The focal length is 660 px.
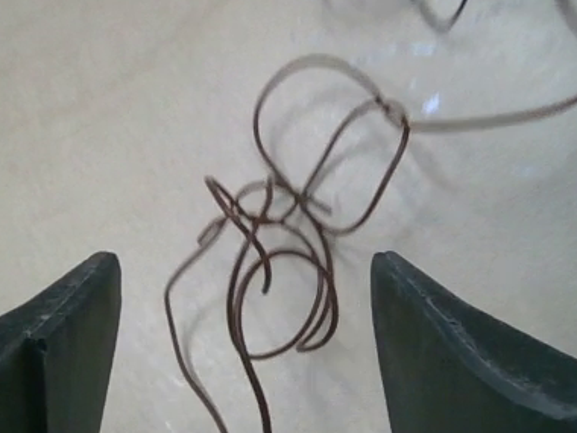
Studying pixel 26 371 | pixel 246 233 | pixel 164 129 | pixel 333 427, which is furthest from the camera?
pixel 164 129

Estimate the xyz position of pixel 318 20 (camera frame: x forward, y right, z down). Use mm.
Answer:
(250, 11, -75)

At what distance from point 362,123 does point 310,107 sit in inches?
0.82

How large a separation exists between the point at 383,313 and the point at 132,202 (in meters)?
0.150

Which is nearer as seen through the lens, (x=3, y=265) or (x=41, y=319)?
(x=41, y=319)

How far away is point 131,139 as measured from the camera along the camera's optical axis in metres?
0.265

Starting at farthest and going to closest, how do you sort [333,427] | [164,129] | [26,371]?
1. [164,129]
2. [333,427]
3. [26,371]

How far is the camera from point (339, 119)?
0.239 meters

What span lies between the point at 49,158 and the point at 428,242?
0.532 feet

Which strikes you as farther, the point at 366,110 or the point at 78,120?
the point at 78,120

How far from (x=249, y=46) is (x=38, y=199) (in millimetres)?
110

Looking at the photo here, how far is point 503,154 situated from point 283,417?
11.3cm

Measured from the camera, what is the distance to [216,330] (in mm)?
236

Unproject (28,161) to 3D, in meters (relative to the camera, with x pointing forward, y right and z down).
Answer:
(0.280, -0.114, -0.024)

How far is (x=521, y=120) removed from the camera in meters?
0.219

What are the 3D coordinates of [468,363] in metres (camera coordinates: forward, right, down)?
(0.085, 0.023, 0.019)

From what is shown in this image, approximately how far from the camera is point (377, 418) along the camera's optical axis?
8.38 inches

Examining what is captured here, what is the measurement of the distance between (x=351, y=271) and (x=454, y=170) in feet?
0.157

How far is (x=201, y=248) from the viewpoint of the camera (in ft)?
0.803

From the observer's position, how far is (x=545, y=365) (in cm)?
8.5

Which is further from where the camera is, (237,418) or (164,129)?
(164,129)

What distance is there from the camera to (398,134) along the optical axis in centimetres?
23.1

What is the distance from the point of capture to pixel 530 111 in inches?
8.61
